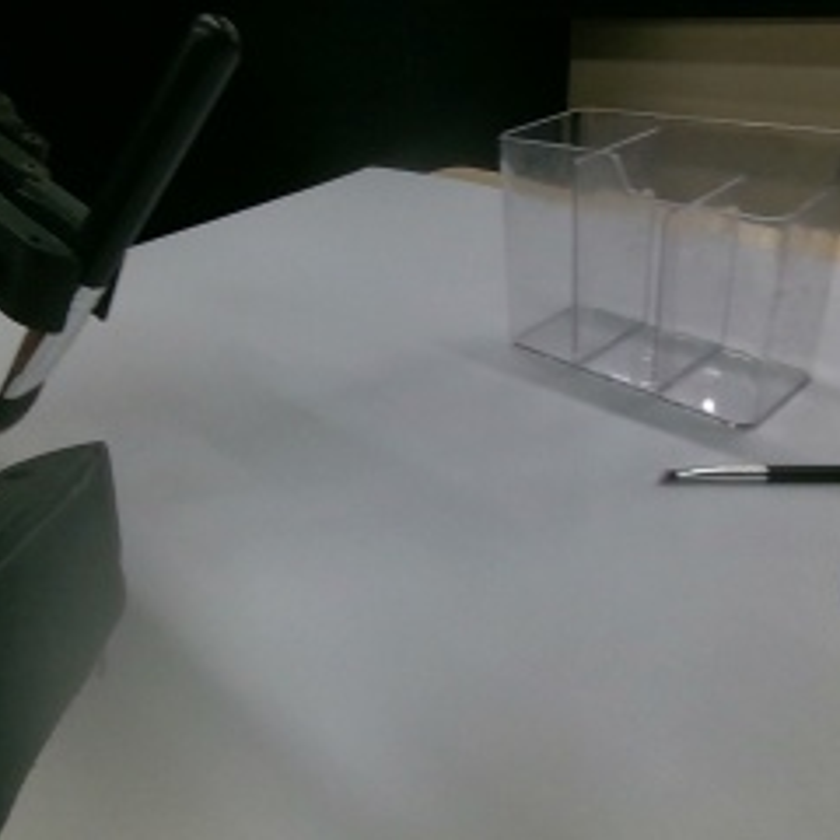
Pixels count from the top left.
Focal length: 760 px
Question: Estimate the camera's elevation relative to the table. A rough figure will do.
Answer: 18 cm

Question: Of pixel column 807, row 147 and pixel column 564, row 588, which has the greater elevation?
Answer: Pixel column 807, row 147

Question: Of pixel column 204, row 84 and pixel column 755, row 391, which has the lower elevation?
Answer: Pixel column 755, row 391

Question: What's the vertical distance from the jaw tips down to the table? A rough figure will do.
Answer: 11 cm

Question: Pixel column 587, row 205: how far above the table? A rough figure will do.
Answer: 8 cm

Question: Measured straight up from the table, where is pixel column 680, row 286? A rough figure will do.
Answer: 5 cm

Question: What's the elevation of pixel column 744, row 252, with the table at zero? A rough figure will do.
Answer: 7 cm

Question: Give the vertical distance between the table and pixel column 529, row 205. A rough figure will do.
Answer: 7 cm

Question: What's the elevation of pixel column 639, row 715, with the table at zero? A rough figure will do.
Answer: 0 cm

